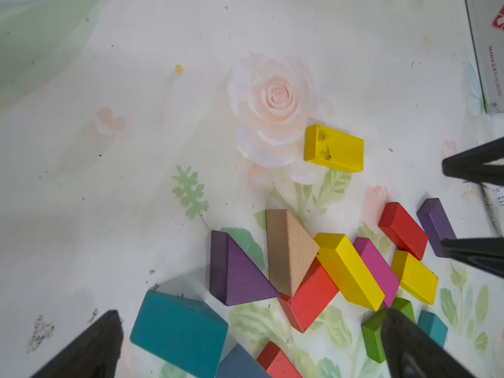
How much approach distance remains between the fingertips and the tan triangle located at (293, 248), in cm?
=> 8.6
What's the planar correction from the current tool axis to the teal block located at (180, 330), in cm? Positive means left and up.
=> [4.3, -5.6]
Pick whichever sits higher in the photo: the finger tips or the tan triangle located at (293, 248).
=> the tan triangle located at (293, 248)
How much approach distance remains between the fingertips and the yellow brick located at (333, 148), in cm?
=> 16.2
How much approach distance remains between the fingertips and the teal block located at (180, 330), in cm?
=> 3.7
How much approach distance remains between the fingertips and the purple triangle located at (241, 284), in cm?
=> 5.9
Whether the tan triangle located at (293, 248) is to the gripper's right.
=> yes
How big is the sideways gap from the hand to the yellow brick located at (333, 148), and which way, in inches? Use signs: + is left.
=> -2.8
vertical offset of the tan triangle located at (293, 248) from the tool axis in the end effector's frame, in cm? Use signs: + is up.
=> -4.1
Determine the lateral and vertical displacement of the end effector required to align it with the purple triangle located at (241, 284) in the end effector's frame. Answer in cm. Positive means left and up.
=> [0.9, -4.5]
